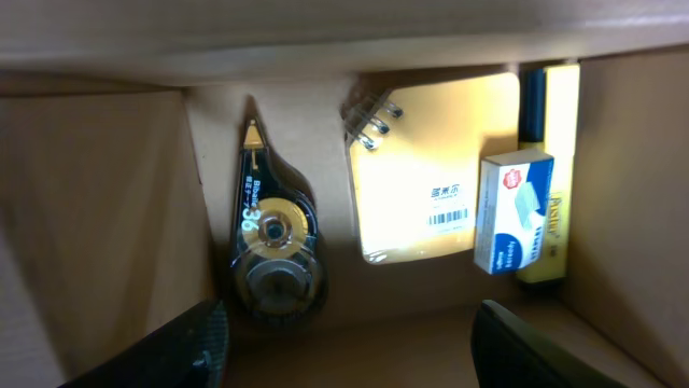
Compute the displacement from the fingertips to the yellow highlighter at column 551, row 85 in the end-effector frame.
9.0 cm to the right, 4.8 cm up, 8.6 cm forward.
